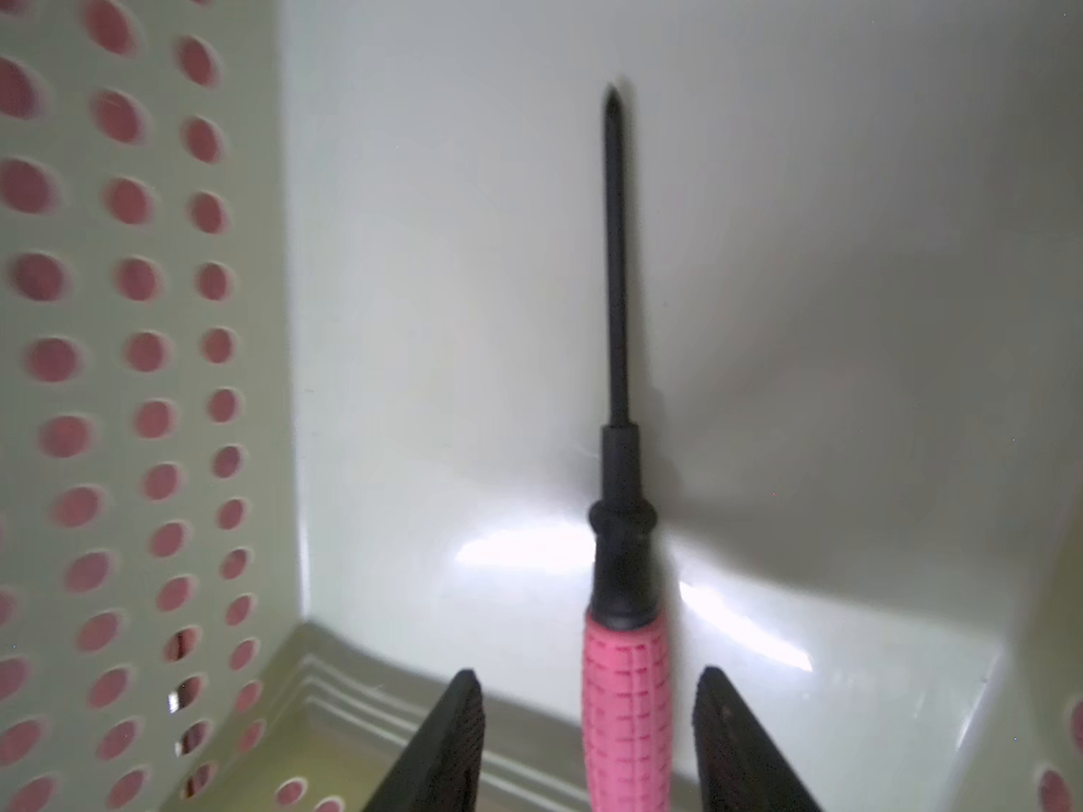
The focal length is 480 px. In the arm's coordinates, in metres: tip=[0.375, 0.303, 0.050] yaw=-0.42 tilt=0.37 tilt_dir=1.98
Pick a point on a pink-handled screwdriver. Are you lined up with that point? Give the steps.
Pink-handled screwdriver: at (623, 709)
Spot straight below the gripper: (621, 642)
Gap right in the image: about 0.001 m
Gap up in the image: about -0.016 m
Image right, in the arm's axes = (cos(yaw), sin(yaw)) = (cos(-0.42), sin(-0.42)) = (0.913, -0.408)
Image up, in the arm's axes = (-sin(yaw), cos(yaw)) = (0.408, 0.913)
Move = gap right * image right + gap up * image up = 0.001 * (0.913, -0.408) + (-0.016) * (0.408, 0.913) = (-0.006, -0.015) m
New position = tip + move = (0.375, 0.303) + (-0.006, -0.015) = (0.369, 0.288) m
Distance to move = sqrt((-0.006)^2 + (-0.015)^2) = 0.016 m
Lined up (within 0.02 m)? 0.016 < 0.02, so yes
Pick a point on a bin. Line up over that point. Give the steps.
Bin: at (449, 297)
Spot straight below the gripper: (621, 642)
Gap right in the image: about -0.048 m
Gap up in the image: about 0.073 m
Image right, in the arm's axes = (cos(yaw), sin(yaw)) = (cos(-0.42), sin(-0.42)) = (0.913, -0.408)
Image up, in the arm's axes = (-sin(yaw), cos(yaw)) = (0.408, 0.913)
Move = gap right * image right + gap up * image up = -0.048 * (0.913, -0.408) + 0.073 * (0.408, 0.913) = (-0.014, 0.086) m
New position = tip + move = (0.375, 0.303) + (-0.014, 0.086) = (0.361, 0.389) m
Distance to move = sqrt((-0.014)^2 + 0.086^2) = 0.087 m
Already lined up (within 0.02 m)? 0.087 >= 0.02, so no
